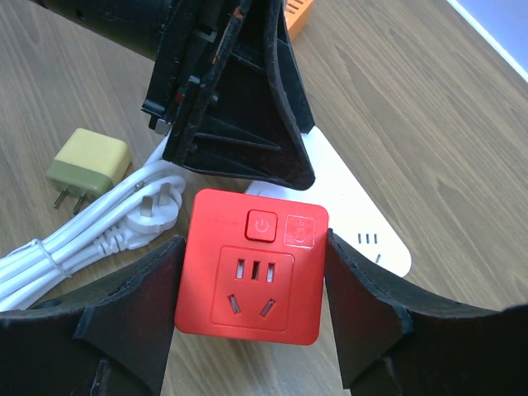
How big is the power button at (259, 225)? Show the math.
Real span ≈ 1.2 cm
Opposite edges: (246, 224), (276, 228)
Apparent span = √((276 - 246)² + (228 - 224)²) = 30 px
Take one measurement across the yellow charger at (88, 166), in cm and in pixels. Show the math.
Real span ≈ 6.5 cm
Opposite edges: (56, 208), (111, 138)
Apparent span = √((111 - 56)² + (208 - 138)²) = 89 px
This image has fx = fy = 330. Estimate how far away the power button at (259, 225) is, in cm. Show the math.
Depth = focal length × real span / apparent span = 330 × 1.2 / 30 = 13.2 cm
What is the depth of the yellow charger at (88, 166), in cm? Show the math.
Depth = focal length × real span / apparent span = 330 × 6.5 / 89 = 24.1 cm
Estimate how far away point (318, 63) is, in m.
0.353
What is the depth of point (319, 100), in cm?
33.0
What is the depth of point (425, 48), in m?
0.404
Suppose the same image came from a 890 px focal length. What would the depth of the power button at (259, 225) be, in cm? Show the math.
Depth = focal length × real span / apparent span = 890 × 1.2 / 30 = 35.6 cm
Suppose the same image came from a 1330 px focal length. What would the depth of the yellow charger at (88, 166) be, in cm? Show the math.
Depth = focal length × real span / apparent span = 1330 × 6.5 / 89 = 97.1 cm
